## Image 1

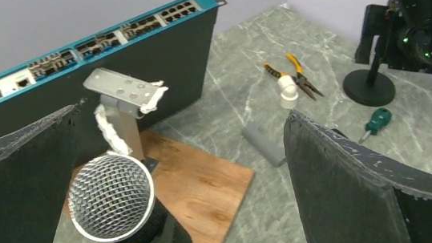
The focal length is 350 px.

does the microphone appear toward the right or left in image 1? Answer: Left
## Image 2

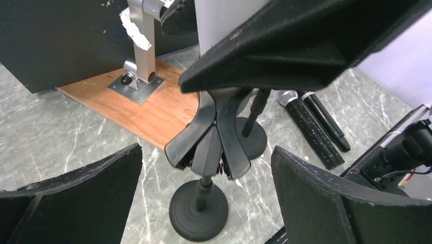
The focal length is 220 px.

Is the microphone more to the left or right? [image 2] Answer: Right
